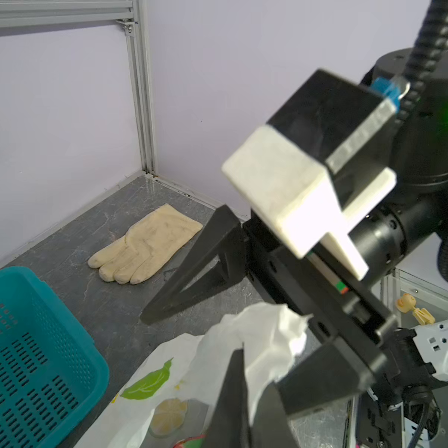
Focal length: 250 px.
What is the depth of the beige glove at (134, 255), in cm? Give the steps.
True size ≈ 24.3 cm
Edges: (103, 279), (186, 216)
Size in the image = √((186 - 103)² + (279 - 216)²) = 104 px
Distance = focal length · true size / size in the image = 250 · 24.3 / 104 = 58.4 cm
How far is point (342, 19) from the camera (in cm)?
46.2
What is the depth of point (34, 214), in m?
0.566
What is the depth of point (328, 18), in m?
0.470
